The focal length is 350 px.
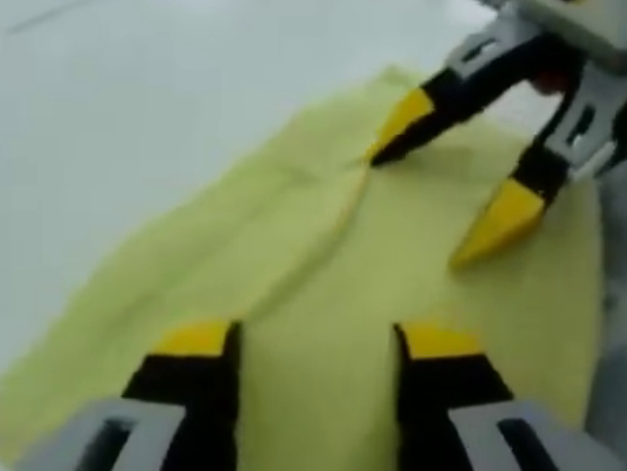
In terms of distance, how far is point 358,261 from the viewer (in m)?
0.159

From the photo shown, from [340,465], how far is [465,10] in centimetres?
65.5

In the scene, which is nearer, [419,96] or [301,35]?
[419,96]

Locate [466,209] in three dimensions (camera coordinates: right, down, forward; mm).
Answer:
(88, -13, 188)

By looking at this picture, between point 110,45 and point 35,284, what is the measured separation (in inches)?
8.70

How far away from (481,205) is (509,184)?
0.168ft

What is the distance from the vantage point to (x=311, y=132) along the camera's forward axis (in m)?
0.204

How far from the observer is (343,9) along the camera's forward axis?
35.2cm

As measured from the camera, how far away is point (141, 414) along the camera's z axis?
2.51 inches

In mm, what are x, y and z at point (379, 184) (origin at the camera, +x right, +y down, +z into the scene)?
(37, -27, 188)

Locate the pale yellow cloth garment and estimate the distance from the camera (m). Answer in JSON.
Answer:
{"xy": [315, 302], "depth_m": 0.143}

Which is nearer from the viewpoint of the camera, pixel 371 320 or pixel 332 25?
pixel 371 320

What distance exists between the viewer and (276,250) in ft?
0.507

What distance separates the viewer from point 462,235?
177 millimetres

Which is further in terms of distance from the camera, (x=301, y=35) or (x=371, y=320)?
(x=301, y=35)

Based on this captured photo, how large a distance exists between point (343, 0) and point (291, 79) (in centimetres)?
23.3

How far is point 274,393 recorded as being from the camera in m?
0.119

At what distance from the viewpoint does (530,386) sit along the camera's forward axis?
13.0 cm
